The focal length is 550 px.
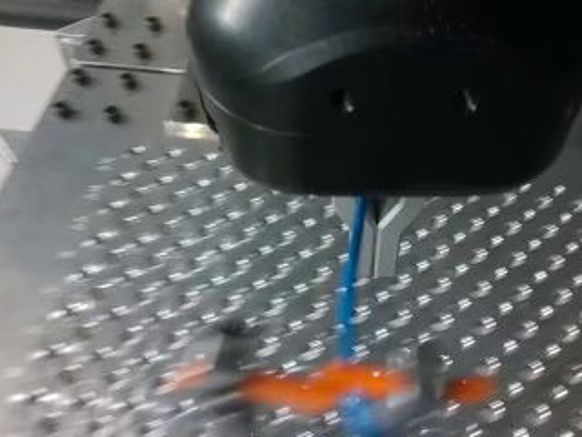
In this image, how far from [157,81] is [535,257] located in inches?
9.76

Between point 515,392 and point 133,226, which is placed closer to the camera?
point 515,392

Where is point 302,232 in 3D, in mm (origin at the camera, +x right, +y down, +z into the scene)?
(6, 7, 286)

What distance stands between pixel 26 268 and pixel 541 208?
0.871ft

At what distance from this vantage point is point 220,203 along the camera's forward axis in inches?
11.73

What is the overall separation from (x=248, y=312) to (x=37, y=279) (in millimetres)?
100

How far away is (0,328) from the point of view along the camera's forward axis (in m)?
0.252

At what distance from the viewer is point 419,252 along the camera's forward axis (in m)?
0.279

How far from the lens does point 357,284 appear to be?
0.874 feet

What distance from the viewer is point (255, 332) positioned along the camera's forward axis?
0.822 feet

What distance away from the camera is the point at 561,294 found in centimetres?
26.5

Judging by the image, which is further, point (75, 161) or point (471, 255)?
point (75, 161)

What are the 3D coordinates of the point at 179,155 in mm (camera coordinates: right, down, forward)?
(-63, -35, 319)

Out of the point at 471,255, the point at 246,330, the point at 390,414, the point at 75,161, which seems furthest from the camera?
the point at 75,161

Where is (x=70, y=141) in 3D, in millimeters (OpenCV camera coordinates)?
(-123, -43, 324)

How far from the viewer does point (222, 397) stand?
233 millimetres

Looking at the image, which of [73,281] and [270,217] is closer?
[73,281]

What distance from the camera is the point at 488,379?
0.238 m

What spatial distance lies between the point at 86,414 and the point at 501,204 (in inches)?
8.97

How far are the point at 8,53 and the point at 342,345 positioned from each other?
33.5 cm

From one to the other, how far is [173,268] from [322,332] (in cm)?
7.9

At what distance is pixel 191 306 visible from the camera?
0.850 feet

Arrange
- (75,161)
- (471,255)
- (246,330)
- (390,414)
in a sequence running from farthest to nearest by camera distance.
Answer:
(75,161), (471,255), (246,330), (390,414)
